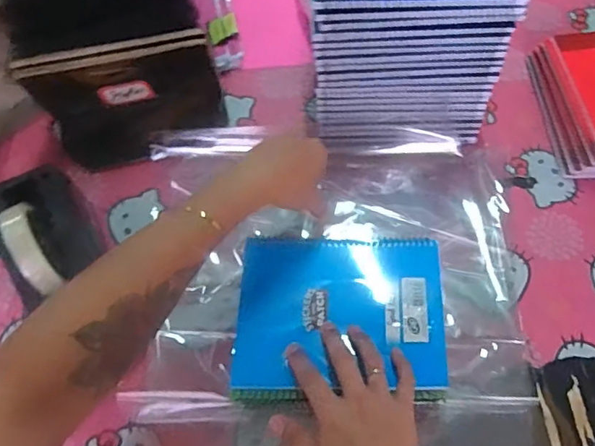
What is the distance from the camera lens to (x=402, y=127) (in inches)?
25.55

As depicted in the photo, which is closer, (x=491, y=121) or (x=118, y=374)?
(x=118, y=374)

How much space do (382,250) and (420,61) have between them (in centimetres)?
20.3

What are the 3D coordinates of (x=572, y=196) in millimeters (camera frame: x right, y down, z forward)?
(343, -32, 636)

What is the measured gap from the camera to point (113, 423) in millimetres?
569

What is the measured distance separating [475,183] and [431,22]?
22.9 cm

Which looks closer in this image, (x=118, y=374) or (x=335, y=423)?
(x=118, y=374)

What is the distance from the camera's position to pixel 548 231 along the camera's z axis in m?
0.618

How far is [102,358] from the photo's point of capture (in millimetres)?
381

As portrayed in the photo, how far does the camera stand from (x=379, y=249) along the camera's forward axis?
556 millimetres

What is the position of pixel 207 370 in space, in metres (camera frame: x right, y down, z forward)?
(-0.090, 0.152, 0.596)

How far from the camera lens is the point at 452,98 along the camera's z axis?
0.601 m

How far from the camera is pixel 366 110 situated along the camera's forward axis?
62.2cm

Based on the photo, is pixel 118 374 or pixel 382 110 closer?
pixel 118 374

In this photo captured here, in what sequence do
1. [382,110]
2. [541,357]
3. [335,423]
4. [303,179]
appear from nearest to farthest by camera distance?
[335,423]
[303,179]
[541,357]
[382,110]

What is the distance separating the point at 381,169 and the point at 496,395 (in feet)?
0.953

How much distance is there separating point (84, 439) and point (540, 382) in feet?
1.484

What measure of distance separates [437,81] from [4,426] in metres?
0.481

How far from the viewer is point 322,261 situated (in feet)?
1.826

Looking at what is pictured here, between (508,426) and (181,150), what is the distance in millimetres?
487

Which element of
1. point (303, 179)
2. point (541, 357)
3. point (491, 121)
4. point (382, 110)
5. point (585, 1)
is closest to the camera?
point (303, 179)

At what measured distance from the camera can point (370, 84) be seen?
584 millimetres

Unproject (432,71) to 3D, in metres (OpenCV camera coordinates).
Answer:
(0.147, -0.164, 0.565)
